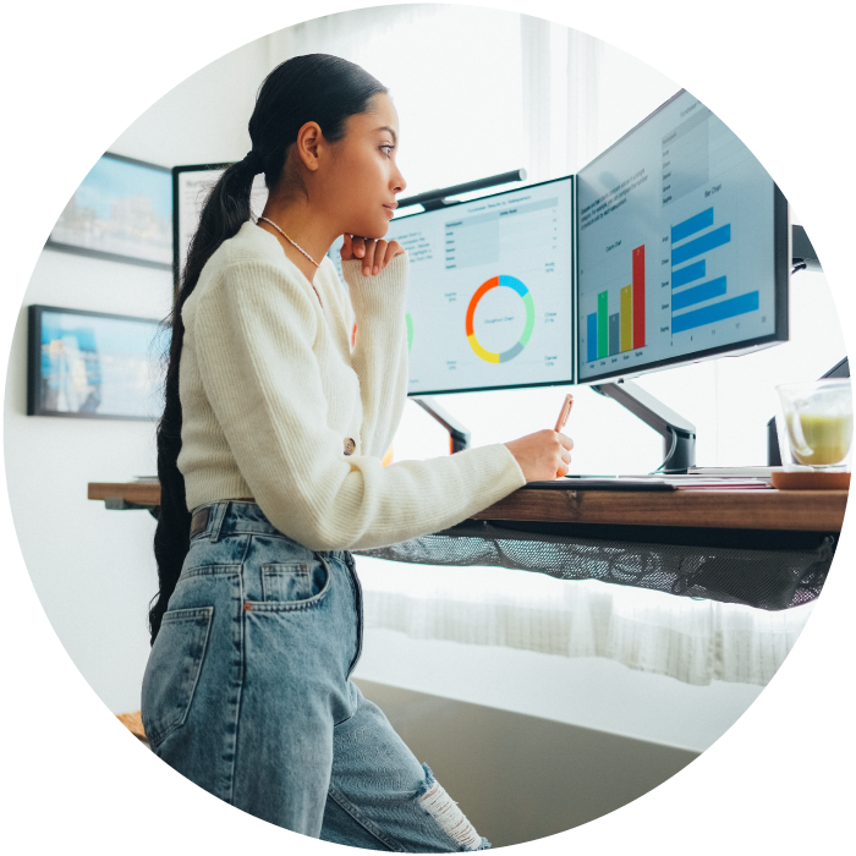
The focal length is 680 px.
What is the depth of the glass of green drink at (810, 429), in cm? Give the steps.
Edge pixels: (820, 379), (820, 469)
Real size ~ 8.4 cm
Size in pixels = 469 - 379 = 90 px
Distance from the camera = focal length * real size / size in pixels = 680 * 8.4 / 90 = 63.5 cm
